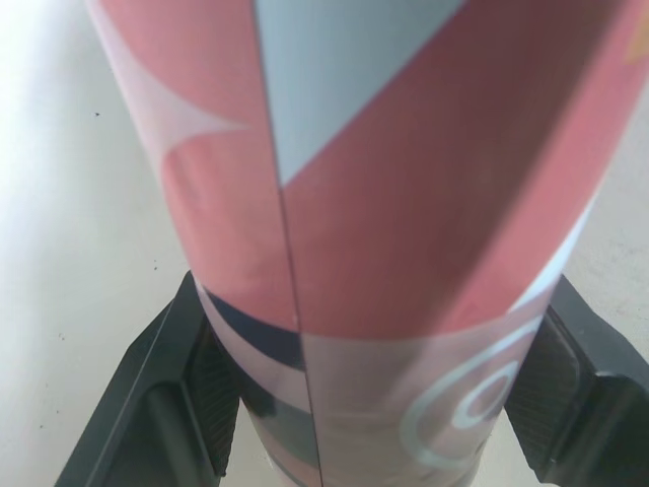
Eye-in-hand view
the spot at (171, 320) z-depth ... 7cm
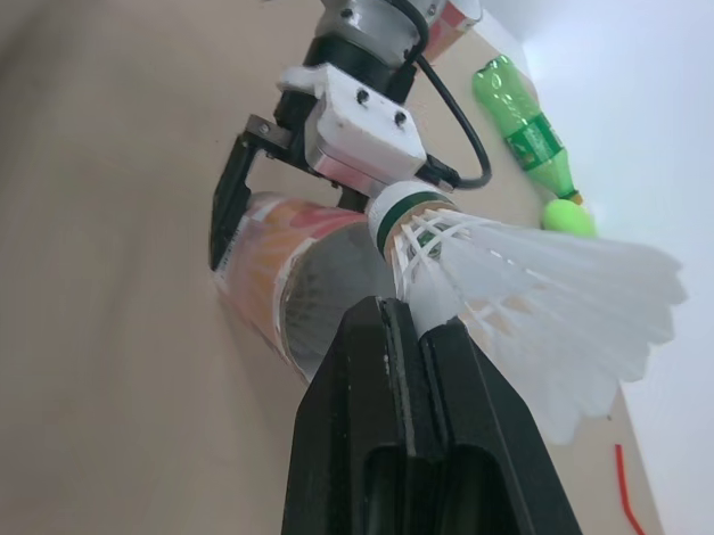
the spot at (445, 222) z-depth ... 10cm
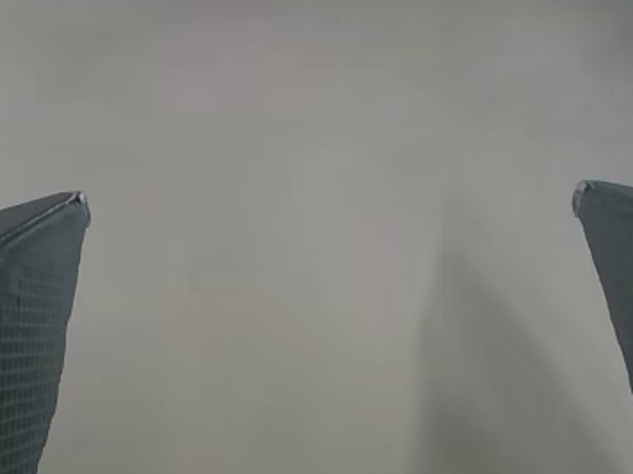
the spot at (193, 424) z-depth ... 10cm
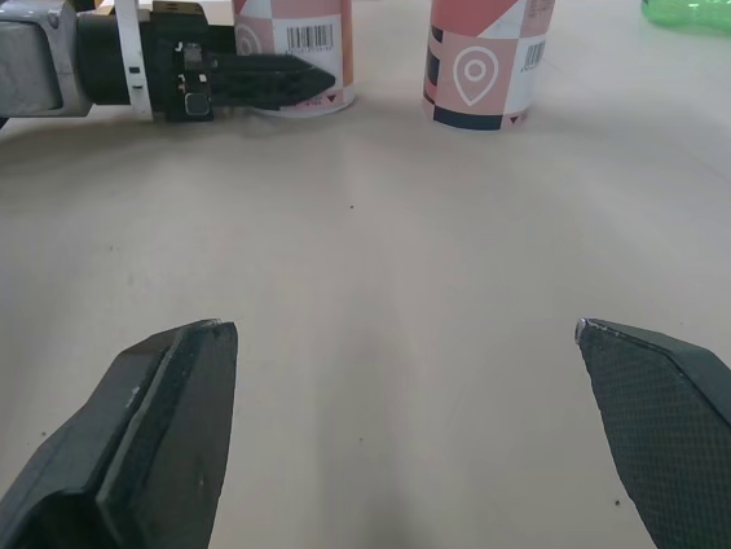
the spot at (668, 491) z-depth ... 7cm
